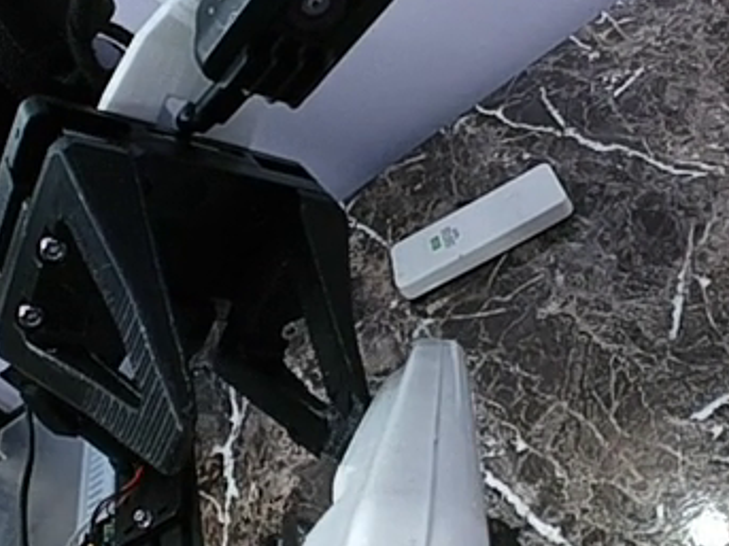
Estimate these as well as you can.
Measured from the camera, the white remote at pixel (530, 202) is 0.506 m away.
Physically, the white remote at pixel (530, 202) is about 0.136 m in length.
